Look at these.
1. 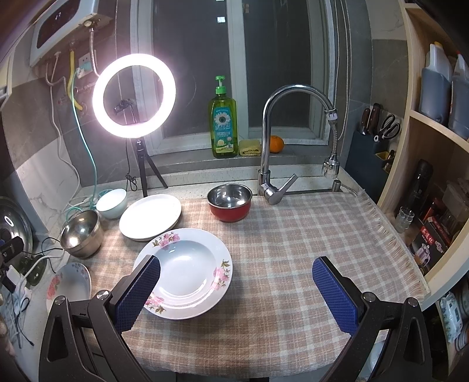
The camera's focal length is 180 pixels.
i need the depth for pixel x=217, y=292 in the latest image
27.9 cm
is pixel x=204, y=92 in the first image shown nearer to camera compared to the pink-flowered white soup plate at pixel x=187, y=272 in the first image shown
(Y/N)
N
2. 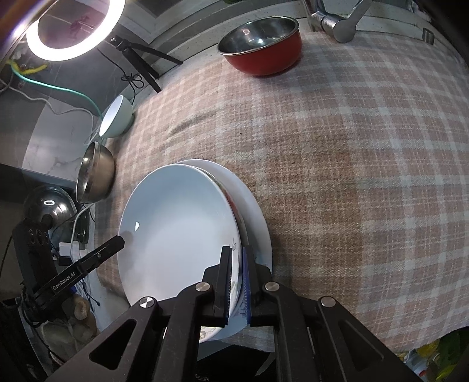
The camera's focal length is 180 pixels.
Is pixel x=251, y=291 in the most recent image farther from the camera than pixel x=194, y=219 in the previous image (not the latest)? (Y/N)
N
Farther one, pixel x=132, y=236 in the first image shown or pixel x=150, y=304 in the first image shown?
pixel x=132, y=236 in the first image shown
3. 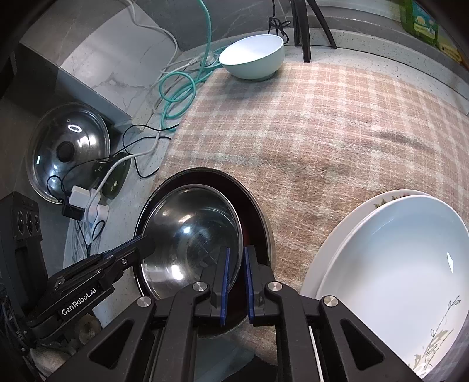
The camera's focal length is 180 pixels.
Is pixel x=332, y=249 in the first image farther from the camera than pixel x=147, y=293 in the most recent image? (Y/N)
Y
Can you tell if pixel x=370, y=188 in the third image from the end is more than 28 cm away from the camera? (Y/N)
Y
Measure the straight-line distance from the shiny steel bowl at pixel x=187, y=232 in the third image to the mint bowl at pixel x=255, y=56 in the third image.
25.6 cm
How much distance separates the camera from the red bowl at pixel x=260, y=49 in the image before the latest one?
13.5 cm
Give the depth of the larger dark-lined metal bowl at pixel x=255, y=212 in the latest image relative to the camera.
12.3 cm
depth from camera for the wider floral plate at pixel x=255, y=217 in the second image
14.3 cm
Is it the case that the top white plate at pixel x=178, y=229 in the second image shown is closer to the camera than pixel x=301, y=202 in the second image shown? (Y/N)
N
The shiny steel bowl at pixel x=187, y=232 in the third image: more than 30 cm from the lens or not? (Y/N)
N
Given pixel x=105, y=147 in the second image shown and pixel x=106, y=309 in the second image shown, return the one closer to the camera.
pixel x=105, y=147 in the second image shown
